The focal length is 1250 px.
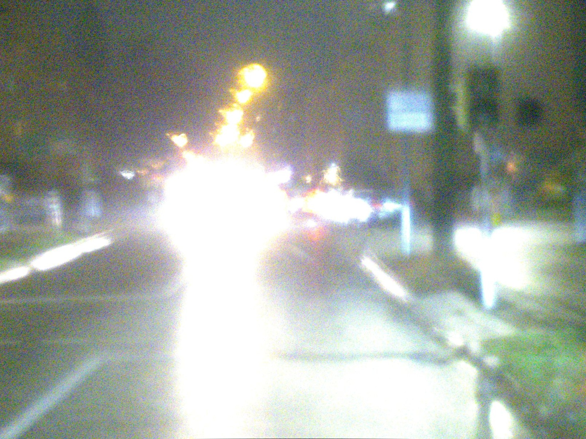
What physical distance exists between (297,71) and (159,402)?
16.8m

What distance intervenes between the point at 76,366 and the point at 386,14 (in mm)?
15628

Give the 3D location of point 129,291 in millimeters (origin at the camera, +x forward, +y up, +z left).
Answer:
(18412, -1045, 2393)

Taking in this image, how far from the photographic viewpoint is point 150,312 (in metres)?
15.2

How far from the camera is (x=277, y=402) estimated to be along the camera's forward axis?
9047mm

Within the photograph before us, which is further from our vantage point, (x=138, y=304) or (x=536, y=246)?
(x=536, y=246)

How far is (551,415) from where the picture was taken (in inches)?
324

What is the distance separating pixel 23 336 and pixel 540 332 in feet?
17.2

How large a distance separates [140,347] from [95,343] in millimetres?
555

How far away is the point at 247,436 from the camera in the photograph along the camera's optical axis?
7.80 metres

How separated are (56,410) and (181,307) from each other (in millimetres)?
7700

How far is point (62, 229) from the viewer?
1461 inches

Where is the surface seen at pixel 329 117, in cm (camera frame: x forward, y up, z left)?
(2533, 206, -74)

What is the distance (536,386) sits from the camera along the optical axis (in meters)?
9.07

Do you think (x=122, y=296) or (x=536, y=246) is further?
(x=536, y=246)

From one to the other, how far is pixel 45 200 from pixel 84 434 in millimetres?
29953

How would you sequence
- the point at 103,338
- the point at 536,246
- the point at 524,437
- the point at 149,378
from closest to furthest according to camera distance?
the point at 524,437
the point at 149,378
the point at 103,338
the point at 536,246

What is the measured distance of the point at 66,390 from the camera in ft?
30.7

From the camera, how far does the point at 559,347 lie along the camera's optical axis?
35.0 feet

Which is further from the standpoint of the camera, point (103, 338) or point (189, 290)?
point (189, 290)

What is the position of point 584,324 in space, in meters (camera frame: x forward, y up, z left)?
(11.50, -0.95, -2.67)

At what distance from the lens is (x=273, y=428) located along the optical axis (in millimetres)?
7958

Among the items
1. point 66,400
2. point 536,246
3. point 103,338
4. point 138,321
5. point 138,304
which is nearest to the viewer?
point 66,400
